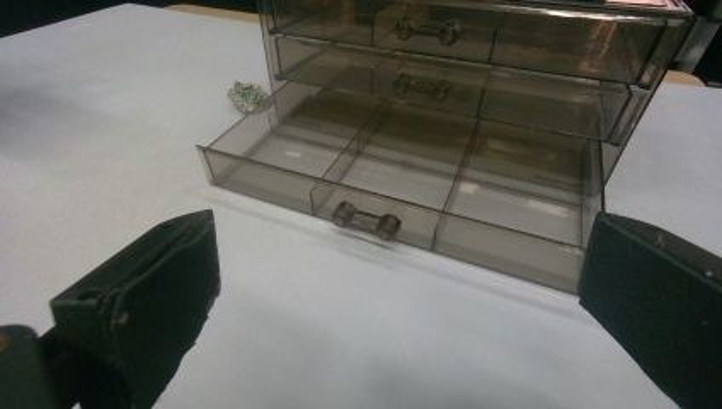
farther-by the brooch located at (x=247, y=94) vs the small handle located at (x=366, y=220) = 4.9 inches.
camera depth of pixel (x=312, y=38) = 9.4 inches.
the brooch located at (x=247, y=94) / pixel (x=177, y=270) distance = 11.0 inches.
pixel (x=533, y=351) distance from viewpoint = 6.1 inches.
depth of the open drawer located at (x=409, y=181) = 9.4 inches.
farther of pixel (x=177, y=270) and pixel (x=319, y=220) = Pixel (x=319, y=220).
camera range to pixel (x=234, y=24) = 19.6 inches.
